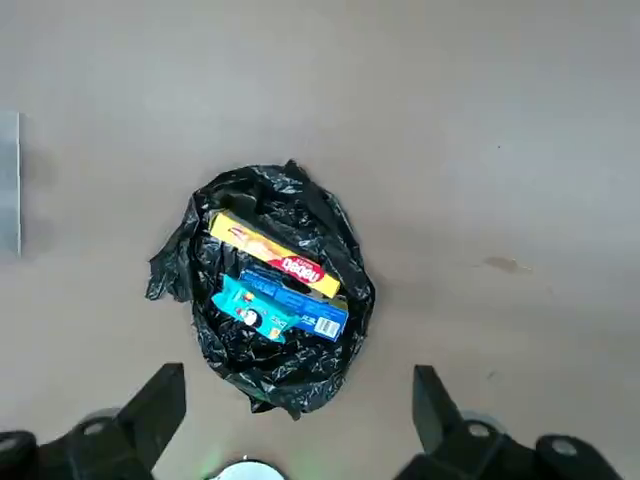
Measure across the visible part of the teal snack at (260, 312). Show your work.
Real size ~ 11.3 cm
Opposite edges: (221, 291), (288, 328)
Apparent size = sqrt((288 - 221)**2 + (328 - 291)**2) = 77 px
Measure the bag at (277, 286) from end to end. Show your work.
Real size ~ 36.5 cm
Opposite edges: (193, 194), (349, 365)
Apparent size = sqrt((349 - 193)**2 + (365 - 194)**2) = 231 px
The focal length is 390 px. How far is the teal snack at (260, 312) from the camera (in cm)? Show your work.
Distance from the camera = focal length * real size / apparent size = 390 * 11.3 / 77 = 57.2 cm
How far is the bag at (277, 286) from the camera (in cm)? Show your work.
Distance from the camera = focal length * real size / apparent size = 390 * 36.5 / 231 = 61.6 cm
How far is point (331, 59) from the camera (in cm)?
58.2
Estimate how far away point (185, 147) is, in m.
0.608
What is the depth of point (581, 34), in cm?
57.7
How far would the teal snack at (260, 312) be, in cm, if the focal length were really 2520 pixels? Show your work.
Distance from the camera = focal length * real size / apparent size = 2520 * 11.3 / 77 = 369.8 cm
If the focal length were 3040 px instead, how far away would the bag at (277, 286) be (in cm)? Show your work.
Distance from the camera = focal length * real size / apparent size = 3040 * 36.5 / 231 = 480.3 cm
